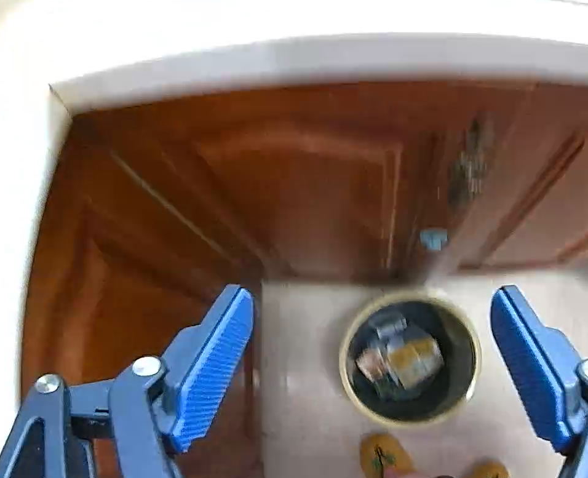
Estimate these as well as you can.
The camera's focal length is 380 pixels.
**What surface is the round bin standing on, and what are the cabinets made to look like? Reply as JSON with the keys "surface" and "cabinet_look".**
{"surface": "light-colored floor", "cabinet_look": "reddish-brown wood"}

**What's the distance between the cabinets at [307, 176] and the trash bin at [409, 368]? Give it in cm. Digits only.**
55.7

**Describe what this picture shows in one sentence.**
A gripper with two blue ridged fingers is held open above a round, dark-lined bin with some litter in it, next to reddish-brown wooden cabinets under a white countertop.

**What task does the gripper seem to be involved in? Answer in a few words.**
Possibly throwing something away

